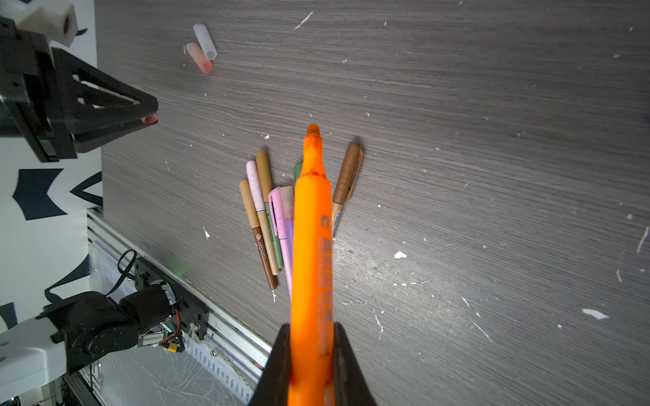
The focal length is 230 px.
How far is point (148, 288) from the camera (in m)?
0.395
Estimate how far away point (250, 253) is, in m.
0.324
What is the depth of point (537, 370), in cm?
18.7
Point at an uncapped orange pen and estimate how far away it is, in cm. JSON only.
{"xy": [313, 228], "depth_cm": 8.6}
